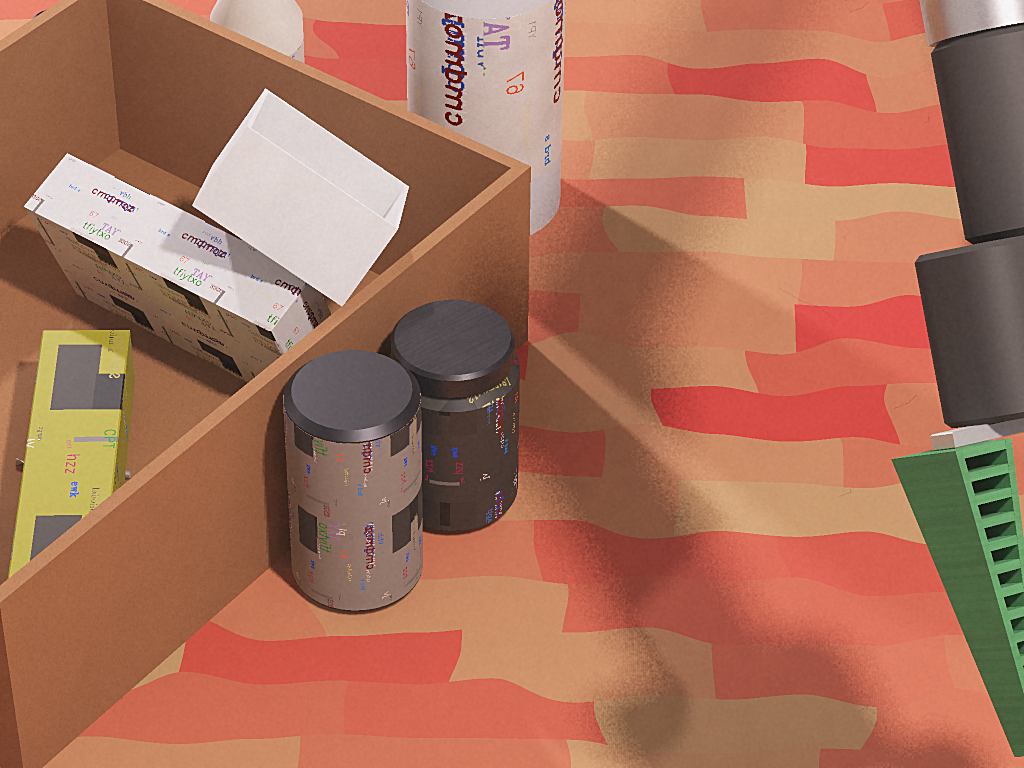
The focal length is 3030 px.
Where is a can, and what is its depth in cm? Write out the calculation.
Position in the image: (354, 479)
Endpoints: (350, 350), (357, 611)
Span in pixels = sqrt((357 - 350)^2 + (611 - 350)^2) = 261 px
True span ≈ 13.3 cm
Depth = focal length * true span / span in pixels = 3030 * 13.3 / 261 = 154.4 cm
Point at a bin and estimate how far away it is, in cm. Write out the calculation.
Position in the image: (302, 199)
Endpoints: (226, 145), (381, 251)
Span in pixels = sqrt((381 - 226)^2 + (251 - 145)^2) = 188 px
True span ≈ 9.4 cm
Depth = focal length * true span / span in pixels = 3030 * 9.4 / 188 = 151.5 cm
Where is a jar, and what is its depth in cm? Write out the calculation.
Position in the image: (463, 410)
Endpoints: (441, 300), (488, 523)
Span in pixels = sqrt((488 - 441)^2 + (523 - 300)^2) = 228 px
True span ≈ 11.8 cm
Depth = focal length * true span / span in pixels = 3030 * 11.8 / 228 = 156.8 cm
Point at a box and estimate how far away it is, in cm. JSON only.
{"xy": [172, 270], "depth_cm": 157.0}
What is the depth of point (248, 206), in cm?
152.1
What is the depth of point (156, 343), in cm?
165.4
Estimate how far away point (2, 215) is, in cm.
171.9
